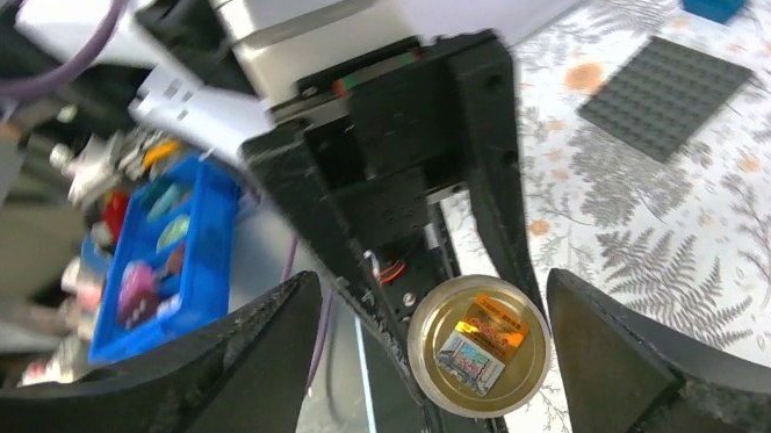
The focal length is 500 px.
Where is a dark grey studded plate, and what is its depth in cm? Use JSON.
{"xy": [668, 89], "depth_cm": 53.8}
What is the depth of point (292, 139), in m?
0.164
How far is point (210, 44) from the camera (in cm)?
27.0
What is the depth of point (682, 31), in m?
0.577
